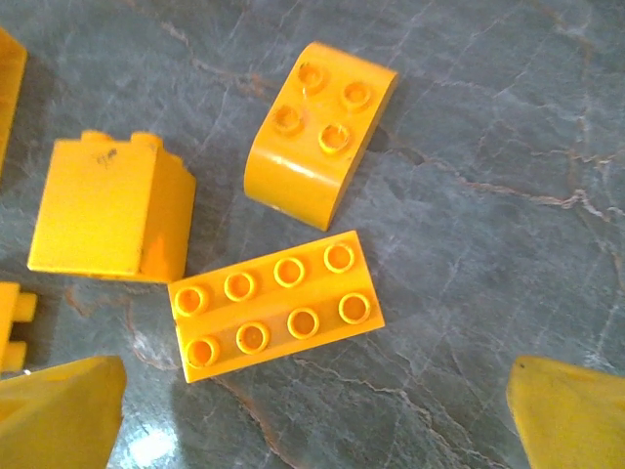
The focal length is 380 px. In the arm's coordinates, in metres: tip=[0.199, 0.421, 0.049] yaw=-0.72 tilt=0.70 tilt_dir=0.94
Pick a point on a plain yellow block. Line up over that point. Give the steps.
Plain yellow block: pixel (113, 222)
Going straight down, the gripper lands at: (324, 362)
Gap right in the picture ≈ -0.056 m
Gap up in the picture ≈ 0.040 m
Picture right, in the arm's axes = (cos(yaw), sin(yaw)) = (cos(-0.72), sin(-0.72)) = (0.752, -0.659)
Picture up, in the arm's axes = (-sin(yaw), cos(yaw)) = (0.659, 0.752)
Move = gap right × picture right + gap up × picture up = -0.056 × (0.752, -0.659) + 0.040 × (0.659, 0.752) = (-0.016, 0.067) m
Goal = tip + move = (0.199, 0.421) + (-0.016, 0.067) = (0.183, 0.488) m
Distance to move = √((-0.016)² + 0.067²) = 0.069 m
Lined up already (within 0.02 m)? 0.069 ≥ 0.02, so no
